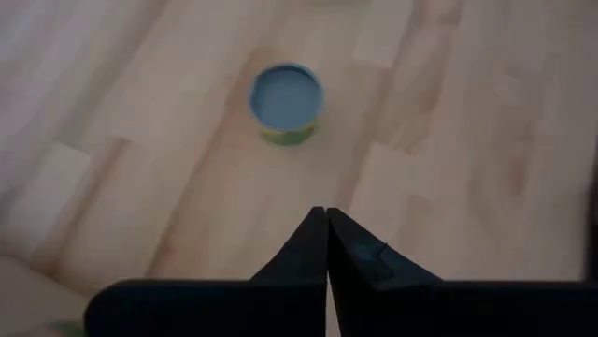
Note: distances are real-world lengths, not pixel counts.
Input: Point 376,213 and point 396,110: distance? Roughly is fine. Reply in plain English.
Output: About 102 millimeters apart.
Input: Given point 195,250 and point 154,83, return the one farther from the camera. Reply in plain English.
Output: Looks like point 154,83.
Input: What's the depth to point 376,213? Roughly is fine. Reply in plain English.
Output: It's about 261 millimeters away.
